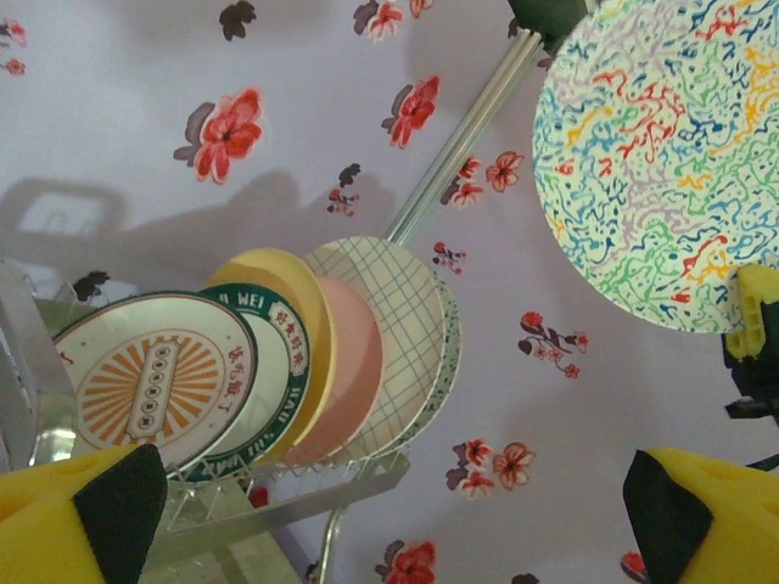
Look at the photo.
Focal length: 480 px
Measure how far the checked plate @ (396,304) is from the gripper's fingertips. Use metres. 0.414
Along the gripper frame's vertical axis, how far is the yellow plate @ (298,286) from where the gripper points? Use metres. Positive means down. +0.136
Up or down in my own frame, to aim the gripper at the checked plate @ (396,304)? down
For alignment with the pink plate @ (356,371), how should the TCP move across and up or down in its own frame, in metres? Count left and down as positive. +0.040, +0.226
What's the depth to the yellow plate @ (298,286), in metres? 0.437
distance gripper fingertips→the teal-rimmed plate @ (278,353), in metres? 0.345
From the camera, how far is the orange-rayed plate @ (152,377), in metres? 0.375
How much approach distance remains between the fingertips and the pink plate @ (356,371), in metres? 0.304
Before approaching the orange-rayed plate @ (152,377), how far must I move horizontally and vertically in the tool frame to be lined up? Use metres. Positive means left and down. +0.192, +0.169
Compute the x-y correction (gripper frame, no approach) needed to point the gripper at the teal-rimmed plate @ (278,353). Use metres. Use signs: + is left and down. +0.105, +0.182
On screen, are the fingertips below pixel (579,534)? no
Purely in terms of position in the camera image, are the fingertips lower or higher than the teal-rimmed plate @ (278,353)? lower
